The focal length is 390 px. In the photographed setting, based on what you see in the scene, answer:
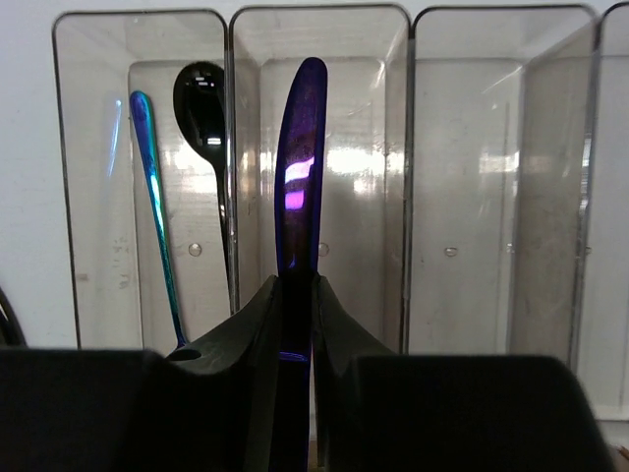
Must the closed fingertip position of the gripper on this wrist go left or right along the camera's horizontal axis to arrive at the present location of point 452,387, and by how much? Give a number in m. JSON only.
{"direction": "right", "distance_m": 0.018}

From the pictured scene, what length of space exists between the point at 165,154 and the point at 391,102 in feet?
0.450

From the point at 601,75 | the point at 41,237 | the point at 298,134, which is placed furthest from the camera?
the point at 41,237

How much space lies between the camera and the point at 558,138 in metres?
0.186

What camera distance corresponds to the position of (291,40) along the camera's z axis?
198 millimetres

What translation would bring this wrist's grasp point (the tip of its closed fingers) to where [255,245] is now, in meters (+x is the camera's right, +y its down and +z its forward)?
(-0.030, -0.014, 0.086)

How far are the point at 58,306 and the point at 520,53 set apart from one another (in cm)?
31.8

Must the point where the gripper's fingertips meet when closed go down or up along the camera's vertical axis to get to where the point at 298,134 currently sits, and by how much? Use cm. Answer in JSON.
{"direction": "up", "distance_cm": 5.4}

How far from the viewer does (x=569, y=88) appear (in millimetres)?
178

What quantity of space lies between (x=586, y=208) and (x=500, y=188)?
2.37 inches

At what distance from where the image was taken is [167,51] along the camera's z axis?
0.213m

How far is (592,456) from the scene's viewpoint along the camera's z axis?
29mm

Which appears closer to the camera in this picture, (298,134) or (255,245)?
(298,134)

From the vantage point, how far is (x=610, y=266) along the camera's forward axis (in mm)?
231

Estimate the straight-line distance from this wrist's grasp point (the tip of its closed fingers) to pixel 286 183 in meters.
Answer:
0.040

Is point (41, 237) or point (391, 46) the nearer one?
point (391, 46)

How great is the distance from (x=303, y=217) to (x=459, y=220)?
130 millimetres

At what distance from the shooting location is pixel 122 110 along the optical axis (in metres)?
0.230

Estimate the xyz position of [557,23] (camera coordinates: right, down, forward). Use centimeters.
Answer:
(10.9, -9.8, 17.1)

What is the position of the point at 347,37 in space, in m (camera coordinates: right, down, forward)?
(0.016, -0.103, 0.194)

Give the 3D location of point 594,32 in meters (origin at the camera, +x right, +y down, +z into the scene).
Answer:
(0.118, -0.088, 0.161)

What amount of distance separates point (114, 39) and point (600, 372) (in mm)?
342

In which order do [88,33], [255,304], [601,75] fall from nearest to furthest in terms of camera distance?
[255,304] → [88,33] → [601,75]

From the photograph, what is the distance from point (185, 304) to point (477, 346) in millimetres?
186

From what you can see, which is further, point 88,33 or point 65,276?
point 65,276

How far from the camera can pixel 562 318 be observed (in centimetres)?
18.1

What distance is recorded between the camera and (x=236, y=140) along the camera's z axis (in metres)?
0.178
